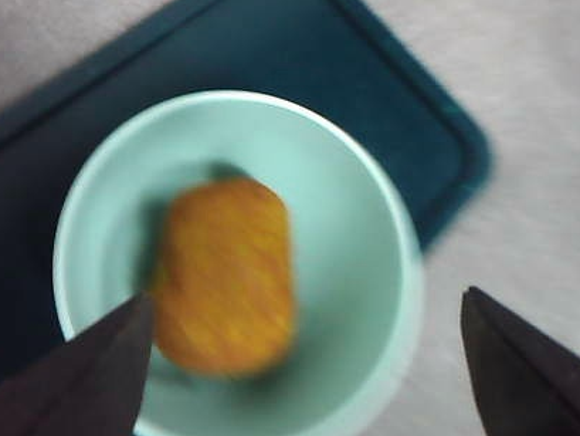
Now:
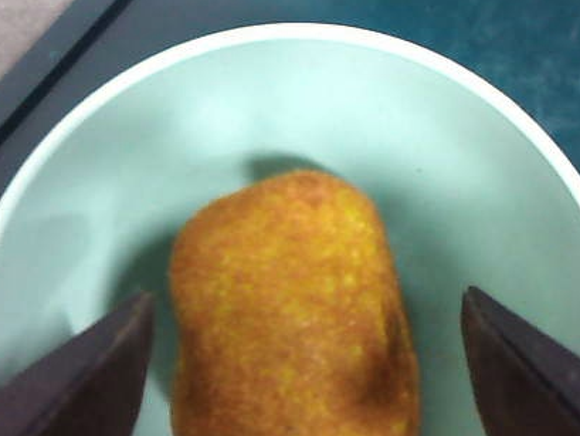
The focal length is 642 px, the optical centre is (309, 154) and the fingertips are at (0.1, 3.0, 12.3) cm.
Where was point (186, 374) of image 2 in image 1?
[171, 273]
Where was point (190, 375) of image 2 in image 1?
[170, 278]
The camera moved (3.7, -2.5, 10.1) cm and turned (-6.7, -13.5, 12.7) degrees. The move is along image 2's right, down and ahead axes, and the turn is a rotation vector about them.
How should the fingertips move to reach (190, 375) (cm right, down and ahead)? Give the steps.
In image 1: (170, 278)
Lens distortion: small
Corrected for the turn = (170, 278) rotated by (6.7, 13.5, -12.7) degrees = (345, 210)
Parallax in y = 210 − 375 = -165 px
Pixels from centre = 210 − 154 = 56 px
Depth = (focal length × move down − pixels from centre × move ahead) ÷ parallax = (642 × (-2.5) − 56 × 10.1) ÷ (-165) = (-1605 − 565.6) ÷ (-165) = -2170.6 ÷ (-165) = 13.2 cm
Right of the camera = (x − centre x) × depth ÷ focal length = (190 − 309) × 13.2 ÷ 642 = -2.4 cm
Down from the camera = (y − centre y) × depth ÷ focal length = (375 − 154) × 13.2 ÷ 642 = 4.5 cm
From the fingertips = (right, down, depth) − fingertips = (-2.4, 4.5, 13.2) − (0.1, 3.0, 12.3) = (-2.5, 1.5, 0.9) cm
Between the fingers? maybe
